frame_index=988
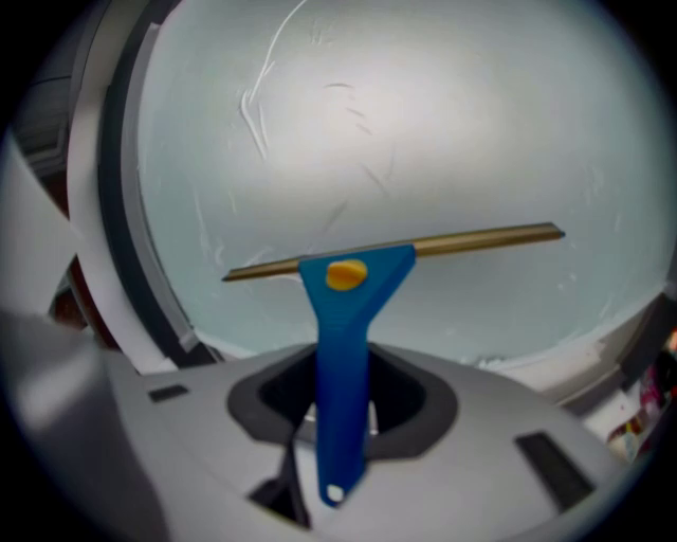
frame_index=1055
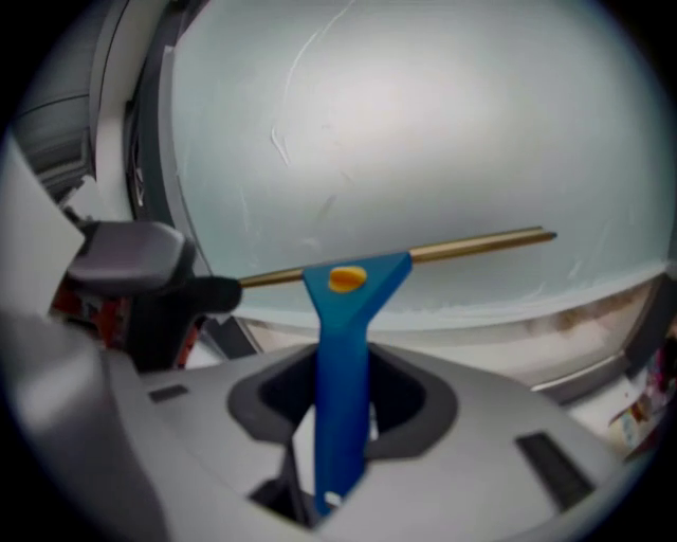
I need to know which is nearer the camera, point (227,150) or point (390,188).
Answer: point (390,188)
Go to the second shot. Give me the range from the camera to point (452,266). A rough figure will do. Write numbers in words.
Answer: eight inches
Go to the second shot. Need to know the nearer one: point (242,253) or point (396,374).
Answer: point (396,374)
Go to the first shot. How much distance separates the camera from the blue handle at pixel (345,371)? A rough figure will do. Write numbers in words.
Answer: three inches
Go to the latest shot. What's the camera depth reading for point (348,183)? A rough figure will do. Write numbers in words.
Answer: eight inches
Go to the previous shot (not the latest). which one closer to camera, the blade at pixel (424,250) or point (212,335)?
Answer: the blade at pixel (424,250)
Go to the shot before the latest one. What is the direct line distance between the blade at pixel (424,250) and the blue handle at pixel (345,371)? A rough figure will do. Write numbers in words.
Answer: four inches
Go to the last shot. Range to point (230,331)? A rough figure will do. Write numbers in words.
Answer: twenty-one inches
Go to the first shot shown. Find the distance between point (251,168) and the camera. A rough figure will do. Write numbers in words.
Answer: five inches
